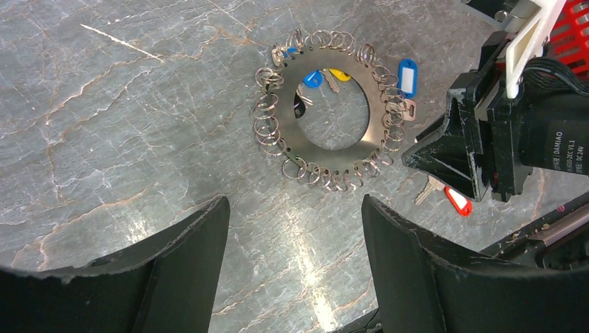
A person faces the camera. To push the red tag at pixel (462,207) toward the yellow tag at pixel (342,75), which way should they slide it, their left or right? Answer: right
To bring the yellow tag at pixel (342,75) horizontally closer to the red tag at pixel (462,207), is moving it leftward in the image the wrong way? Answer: yes
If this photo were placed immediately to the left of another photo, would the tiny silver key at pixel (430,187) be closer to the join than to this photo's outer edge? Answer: yes
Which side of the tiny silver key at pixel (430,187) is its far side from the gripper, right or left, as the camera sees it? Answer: right
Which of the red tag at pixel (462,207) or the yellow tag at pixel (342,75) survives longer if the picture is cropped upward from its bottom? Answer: the yellow tag
